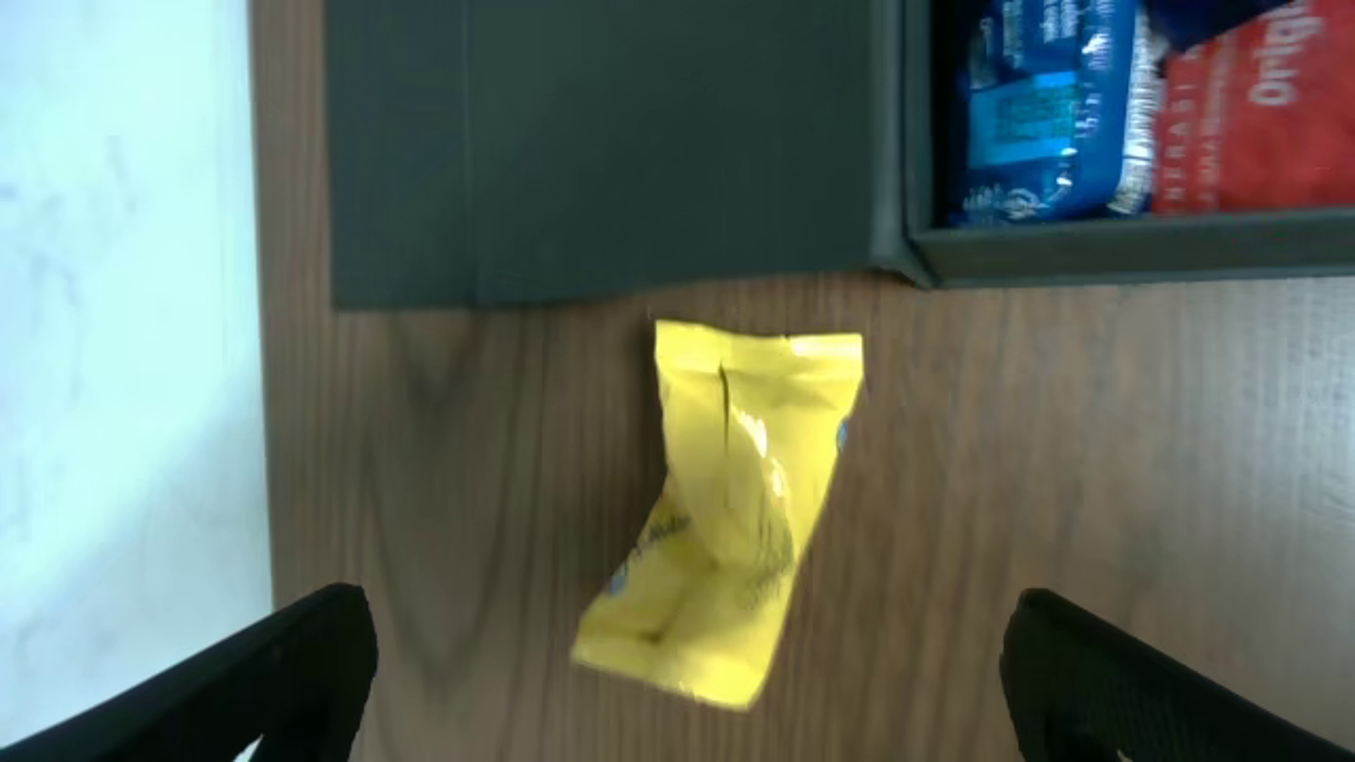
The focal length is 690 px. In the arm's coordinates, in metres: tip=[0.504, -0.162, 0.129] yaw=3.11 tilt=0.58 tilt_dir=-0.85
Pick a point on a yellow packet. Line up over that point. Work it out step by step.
Yellow packet: pixel (680, 627)
Going straight down, the gripper lands at: (853, 475)
Error right in the picture ≈ -0.045 m
Error up in the picture ≈ -0.044 m
Picture right, in the arm's axes = (cos(yaw), sin(yaw)) = (cos(3.11), sin(3.11)) = (-1.000, 0.032)
Picture up, in the arm's axes = (-sin(yaw), cos(yaw)) = (-0.032, -1.000)
Move = error right × picture right + error up × picture up = -0.045 × (-1.000, 0.032) + (-0.044) × (-0.032, -1.000) = (0.046, 0.043) m
New position = tip + move = (0.504, -0.162) + (0.046, 0.043) = (0.550, -0.119) m
Length of the move = √(0.046² + 0.043²) = 0.063 m
Lined up before the move (within 0.02 m)? 0.063 ≥ 0.02, so no
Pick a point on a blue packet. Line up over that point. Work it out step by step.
Blue packet: pixel (1061, 85)
Going straight down, the gripper lands at: (853, 475)
Error right in the picture ≈ 0.052 m
Error up in the picture ≈ 0.095 m
Picture right, in the arm's axes = (cos(yaw), sin(yaw)) = (cos(3.11), sin(3.11)) = (-1.000, 0.032)
Picture up, in the arm's axes = (-sin(yaw), cos(yaw)) = (-0.032, -1.000)
Move = error right × picture right + error up × picture up = 0.052 × (-1.000, 0.032) + 0.095 × (-0.032, -1.000) = (-0.055, -0.093) m
New position = tip + move = (0.504, -0.162) + (-0.055, -0.093) = (0.449, -0.255) m
Length of the move = √((-0.055)² + (-0.093)²) = 0.108 m
Lined up before the move (within 0.02 m)? 0.108 ≥ 0.02, so no
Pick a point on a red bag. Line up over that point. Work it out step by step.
Red bag: pixel (1258, 115)
Going straight down, the gripper lands at: (853, 475)
Error right in the picture ≈ 0.090 m
Error up in the picture ≈ 0.089 m
Picture right, in the arm's axes = (cos(yaw), sin(yaw)) = (cos(3.11), sin(3.11)) = (-1.000, 0.032)
Picture up, in the arm's axes = (-sin(yaw), cos(yaw)) = (-0.032, -1.000)
Move = error right × picture right + error up × picture up = 0.090 × (-1.000, 0.032) + 0.089 × (-0.032, -1.000) = (-0.093, -0.086) m
New position = tip + move = (0.504, -0.162) + (-0.093, -0.086) = (0.411, -0.248) m
Length of the move = √((-0.093)² + (-0.086)²) = 0.127 m
Lined up before the move (within 0.02 m)? 0.127 ≥ 0.02, so no
